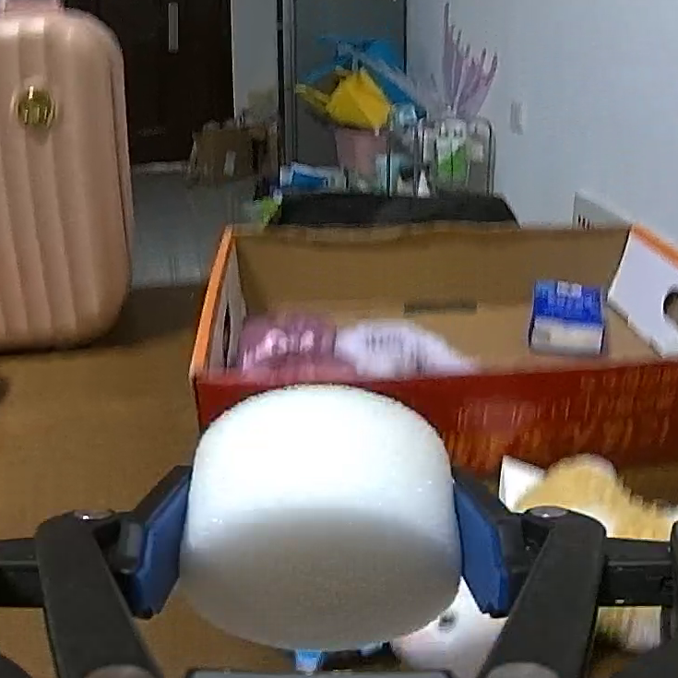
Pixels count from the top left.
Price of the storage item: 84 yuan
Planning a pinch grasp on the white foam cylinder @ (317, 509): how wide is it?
0.051 m
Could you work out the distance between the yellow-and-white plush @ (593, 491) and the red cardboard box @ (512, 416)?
0.081 m
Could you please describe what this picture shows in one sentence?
A gripper holds a white, rounded foam-like object in front of an open red cardboard box with a few items inside, with a soft toy nearby and a cluttered room behind.
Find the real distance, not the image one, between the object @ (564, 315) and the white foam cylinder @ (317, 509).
0.398 m
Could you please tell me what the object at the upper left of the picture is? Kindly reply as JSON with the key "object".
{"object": "pink suitcase"}
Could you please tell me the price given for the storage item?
84 yuan
